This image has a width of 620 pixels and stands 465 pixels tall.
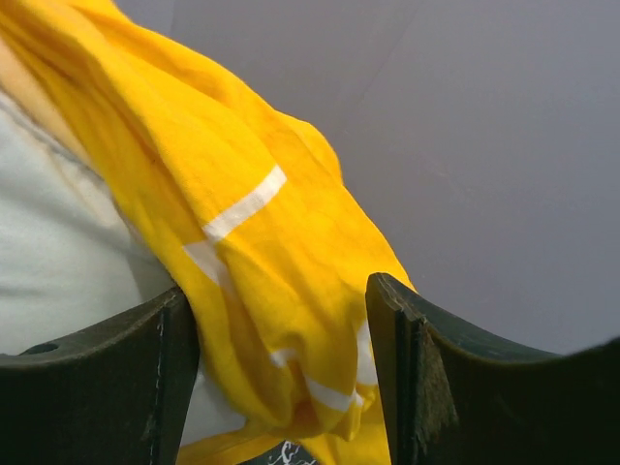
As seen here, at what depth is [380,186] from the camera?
0.610 m

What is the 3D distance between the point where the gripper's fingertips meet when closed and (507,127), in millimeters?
440

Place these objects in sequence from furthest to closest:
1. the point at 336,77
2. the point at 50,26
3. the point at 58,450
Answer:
the point at 336,77, the point at 50,26, the point at 58,450

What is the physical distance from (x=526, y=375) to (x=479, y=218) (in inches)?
21.14

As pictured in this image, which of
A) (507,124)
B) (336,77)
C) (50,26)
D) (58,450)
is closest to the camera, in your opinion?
(58,450)

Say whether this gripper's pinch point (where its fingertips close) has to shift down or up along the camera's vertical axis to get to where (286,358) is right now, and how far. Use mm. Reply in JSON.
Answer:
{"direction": "down", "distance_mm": 24}

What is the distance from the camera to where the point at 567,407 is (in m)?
0.045

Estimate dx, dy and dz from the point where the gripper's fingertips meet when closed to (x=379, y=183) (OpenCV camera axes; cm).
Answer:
(11.7, -10.0, 45.9)

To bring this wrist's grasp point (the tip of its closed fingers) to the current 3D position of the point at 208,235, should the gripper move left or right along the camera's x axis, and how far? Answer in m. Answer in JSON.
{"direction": "left", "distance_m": 0.024}

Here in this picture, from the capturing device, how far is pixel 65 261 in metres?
0.121

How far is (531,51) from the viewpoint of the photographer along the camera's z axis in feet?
1.409

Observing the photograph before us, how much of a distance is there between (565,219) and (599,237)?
0.042 meters

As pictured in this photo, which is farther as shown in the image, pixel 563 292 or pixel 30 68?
pixel 563 292

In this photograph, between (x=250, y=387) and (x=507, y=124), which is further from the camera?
(x=507, y=124)

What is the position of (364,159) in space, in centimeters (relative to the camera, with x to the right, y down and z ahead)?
(8.6, -12.2, 60.7)

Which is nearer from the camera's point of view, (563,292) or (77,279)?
(77,279)

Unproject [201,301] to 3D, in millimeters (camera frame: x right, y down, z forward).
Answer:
(-35, 21, 122)

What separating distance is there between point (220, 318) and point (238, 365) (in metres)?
0.018

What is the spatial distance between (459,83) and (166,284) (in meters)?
0.477

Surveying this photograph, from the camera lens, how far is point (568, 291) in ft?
1.662

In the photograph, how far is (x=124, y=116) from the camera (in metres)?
0.121

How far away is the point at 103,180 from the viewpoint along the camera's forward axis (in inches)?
5.01

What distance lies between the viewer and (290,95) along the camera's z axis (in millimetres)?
642

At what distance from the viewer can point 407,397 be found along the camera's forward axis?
3.83 inches

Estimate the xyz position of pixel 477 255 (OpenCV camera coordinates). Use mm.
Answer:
(246, 28, 562)

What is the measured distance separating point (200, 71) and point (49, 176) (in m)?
0.062

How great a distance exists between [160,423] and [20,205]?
7.9 cm
